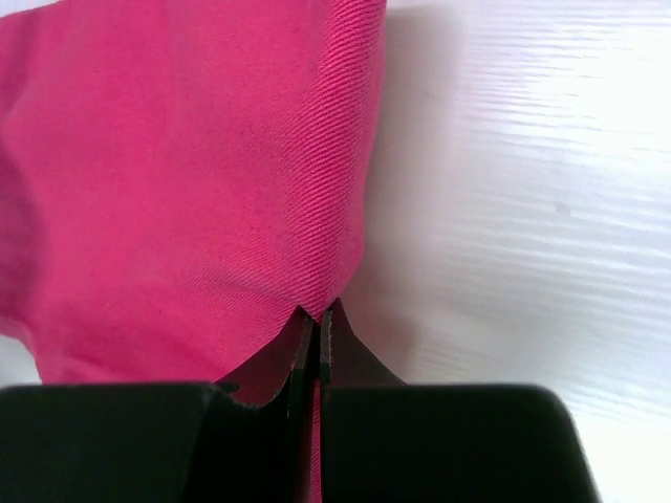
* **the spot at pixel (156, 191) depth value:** 8.9 in
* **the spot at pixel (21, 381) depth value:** 14.8 in
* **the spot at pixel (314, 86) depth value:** 5.2 in
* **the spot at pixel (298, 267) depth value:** 5.4 in
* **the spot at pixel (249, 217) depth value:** 7.1 in
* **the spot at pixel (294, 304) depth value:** 5.9 in
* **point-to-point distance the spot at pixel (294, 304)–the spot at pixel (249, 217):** 2.0 in
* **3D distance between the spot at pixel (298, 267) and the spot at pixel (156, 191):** 5.1 in
